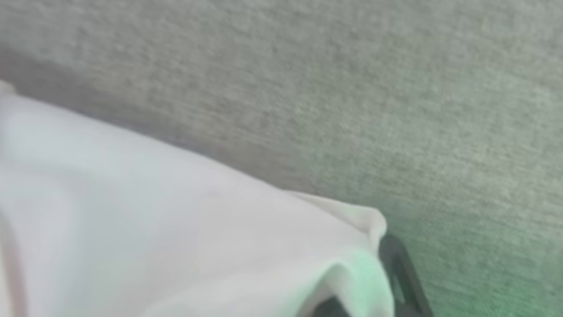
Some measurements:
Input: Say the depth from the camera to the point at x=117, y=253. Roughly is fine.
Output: Approx. 9 cm
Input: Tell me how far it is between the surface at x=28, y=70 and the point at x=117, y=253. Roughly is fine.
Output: Approx. 5 cm
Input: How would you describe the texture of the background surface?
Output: It has a fine, woven-looking texture with faint mottling.
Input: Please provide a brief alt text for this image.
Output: A close-up of white, cloth-like material against a grey textured surface, with a dark object at the bottom edge.
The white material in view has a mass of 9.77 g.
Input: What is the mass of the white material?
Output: 9.77 g
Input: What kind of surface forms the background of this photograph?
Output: A grey, fabric-like surface
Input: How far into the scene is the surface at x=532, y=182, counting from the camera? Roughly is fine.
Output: Approx. 9 cm
